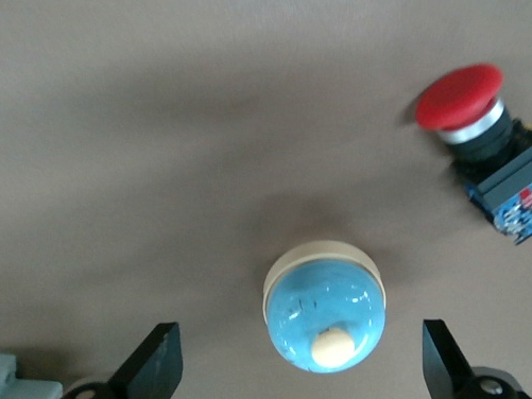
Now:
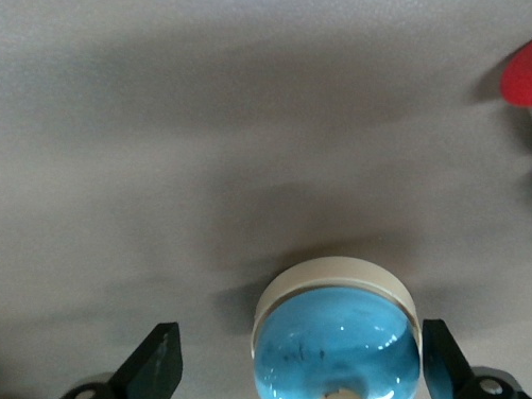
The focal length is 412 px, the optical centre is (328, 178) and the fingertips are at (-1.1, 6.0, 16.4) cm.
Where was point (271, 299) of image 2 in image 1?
[275, 275]
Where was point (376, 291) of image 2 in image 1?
[350, 262]
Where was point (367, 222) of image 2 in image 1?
[339, 213]
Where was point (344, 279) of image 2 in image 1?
[326, 254]
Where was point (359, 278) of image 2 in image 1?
[337, 253]
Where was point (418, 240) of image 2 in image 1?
[376, 223]
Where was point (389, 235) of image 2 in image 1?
[354, 221]
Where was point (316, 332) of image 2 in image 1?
[310, 292]
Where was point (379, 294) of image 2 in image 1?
[352, 263]
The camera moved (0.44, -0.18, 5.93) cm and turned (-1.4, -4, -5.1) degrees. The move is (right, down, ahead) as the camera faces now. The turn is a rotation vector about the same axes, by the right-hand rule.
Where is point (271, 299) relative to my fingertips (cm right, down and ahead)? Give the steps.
Match in image 1: (275, 275)
Lens distortion: small
Corrected for the turn = (275, 275) rotated by (1.4, 4, 5.1) degrees = (296, 260)
Shift in y = 260 - 299 = -39 px
Pixels from centre = 260 - 178 = 82 px
Depth = (focal length * move down - pixels from centre * move ahead) / shift = (412 * (-0.18) - 82 * 5.93) / (-39) = (-74.16 - 486.26) / (-39) = -560.42 / (-39) = 14.4 cm
Right of the camera = (x - centre x) * depth / focal length = (271 - 328) * 14.4 / 412 = -2.0 cm
Down from the camera = (y - centre y) * depth / focal length = (299 - 178) * 14.4 / 412 = 4.2 cm
Offset = (right, down, depth) - fingertips = (-2.0, 4.2, 14.4) - (-1.1, 6.0, 16.4) = (-0.9, -1.8, -2.0) cm
Between the fingers? no
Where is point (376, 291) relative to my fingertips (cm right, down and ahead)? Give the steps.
Match in image 1: (350, 262)
Lens distortion: small
Corrected for the turn = (350, 262) rotated by (1.4, 4, 5.1) degrees = (372, 255)
Shift in y = 255 - 291 = -36 px
Pixels from centre = 255 - 178 = 77 px
Depth = (focal length * move down - pixels from centre * move ahead) / shift = (412 * (-0.18) - 77 * 5.93) / (-36) = (-74.16 - 456.61) / (-36) = -530.77 / (-36) = 14.7 cm
Right of the camera = (x - centre x) * depth / focal length = (376 - 328) * 14.7 / 412 = 1.7 cm
Down from the camera = (y - centre y) * depth / focal length = (291 - 178) * 14.7 / 412 = 4.0 cm
Offset = (right, down, depth) - fingertips = (1.7, 4.0, 14.7) - (-1.1, 6.0, 16.4) = (2.8, -2.0, -1.7) cm
Between the fingers? no
